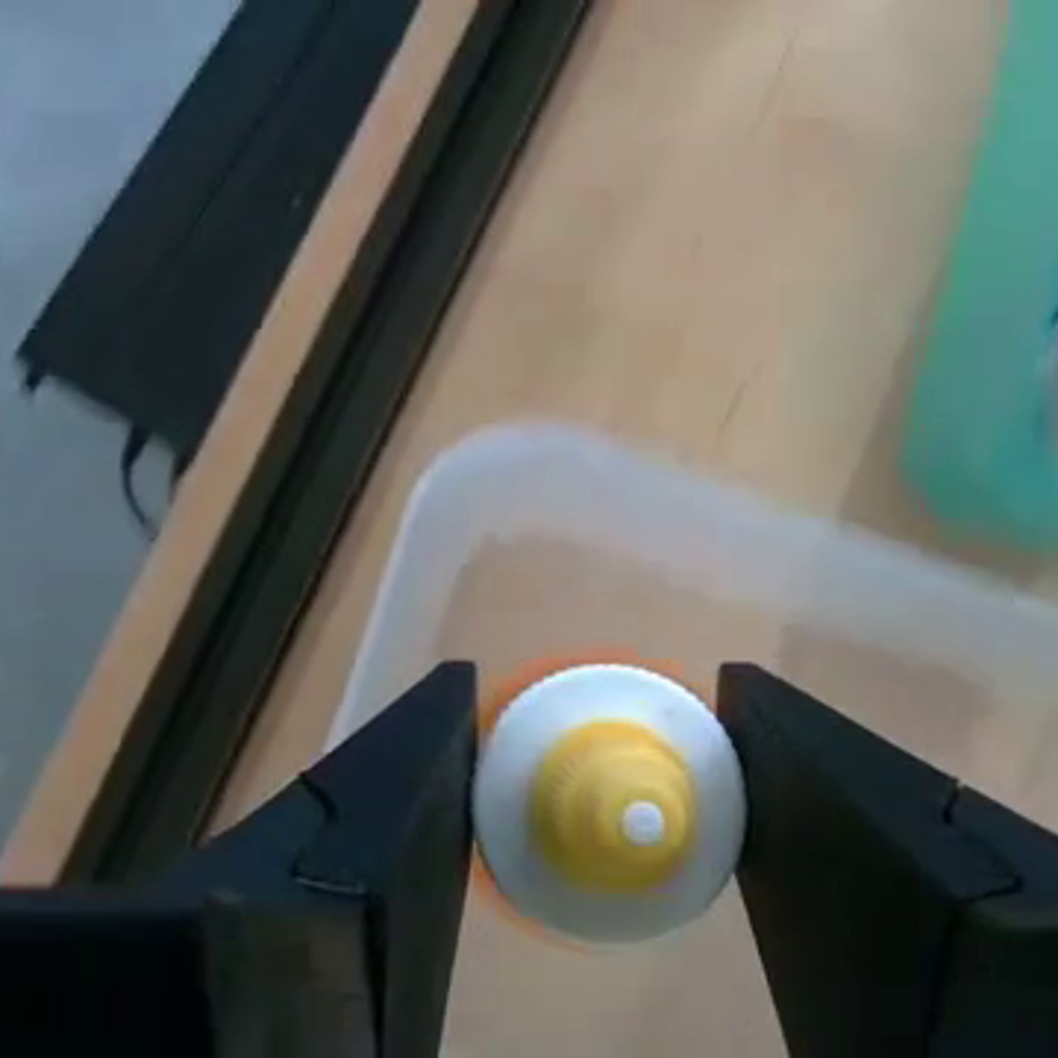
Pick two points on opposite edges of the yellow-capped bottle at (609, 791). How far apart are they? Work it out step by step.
Actual span ~ 2.6 cm
Edge pixels: (609, 665), (609, 941)
Span in the image = 941 - 665 = 276 px
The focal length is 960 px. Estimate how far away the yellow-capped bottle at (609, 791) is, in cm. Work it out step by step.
Depth = focal length * actual span / span in the image = 960 * 2.6 / 276 = 9.0 cm
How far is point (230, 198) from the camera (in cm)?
59.0
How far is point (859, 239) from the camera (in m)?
0.221
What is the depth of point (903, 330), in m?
0.219
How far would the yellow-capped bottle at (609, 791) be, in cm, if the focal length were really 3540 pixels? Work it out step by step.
Depth = focal length * actual span / span in the image = 3540 * 2.6 / 276 = 33.3 cm
